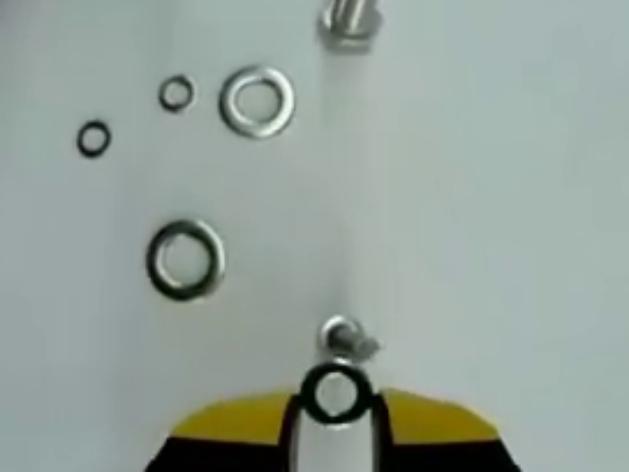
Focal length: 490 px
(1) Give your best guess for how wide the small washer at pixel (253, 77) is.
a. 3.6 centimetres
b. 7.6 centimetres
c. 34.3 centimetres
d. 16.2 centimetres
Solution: a. 3.6 centimetres
